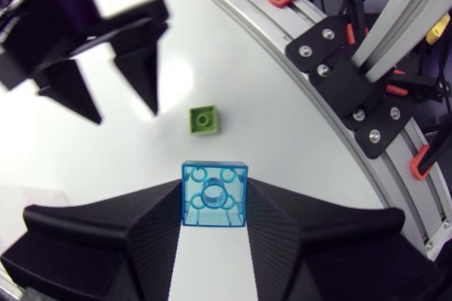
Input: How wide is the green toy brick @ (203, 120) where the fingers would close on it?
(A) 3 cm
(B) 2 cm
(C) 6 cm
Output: A
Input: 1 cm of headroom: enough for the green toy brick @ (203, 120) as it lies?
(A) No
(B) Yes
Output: A
